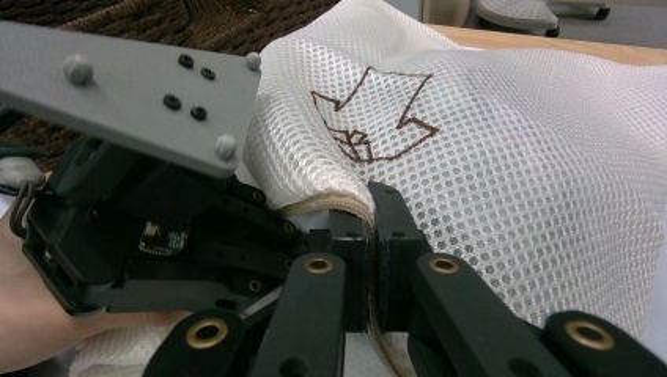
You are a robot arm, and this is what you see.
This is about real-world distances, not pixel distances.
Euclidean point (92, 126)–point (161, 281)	5.9 centimetres
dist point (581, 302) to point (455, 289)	9.2 centimetres
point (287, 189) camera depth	11.5 centimetres
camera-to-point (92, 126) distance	7.8 centimetres
